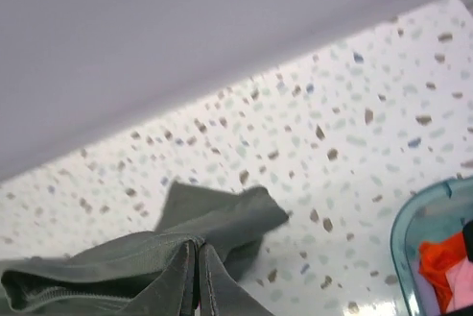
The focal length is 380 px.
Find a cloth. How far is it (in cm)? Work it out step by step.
Location: (438, 255)
Opposite edges: (442, 241), (442, 312)
Size in the image = 312 - 241 = 71 px
Real size ≈ 7.9 cm
Depth = focal length * real size / size in the image = 380 * 7.9 / 71 = 42.3 cm
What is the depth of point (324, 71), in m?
0.631
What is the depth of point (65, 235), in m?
0.725
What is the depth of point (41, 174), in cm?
82.9
